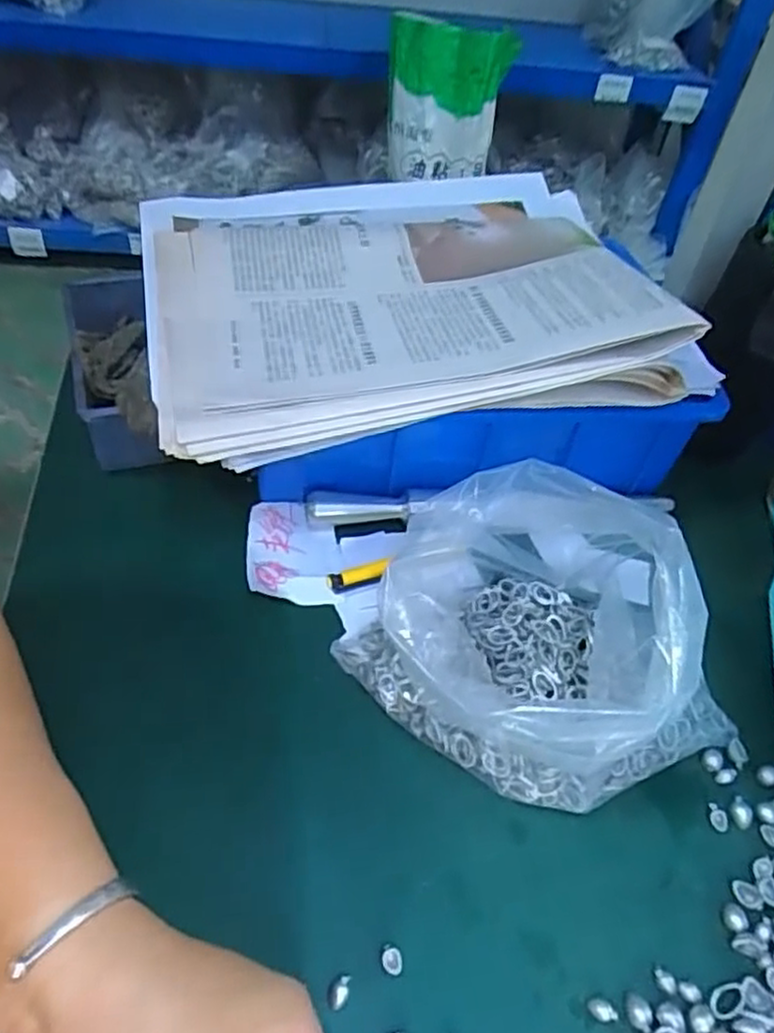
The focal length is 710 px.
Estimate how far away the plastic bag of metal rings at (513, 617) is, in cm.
34.8
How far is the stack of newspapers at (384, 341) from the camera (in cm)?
43.6
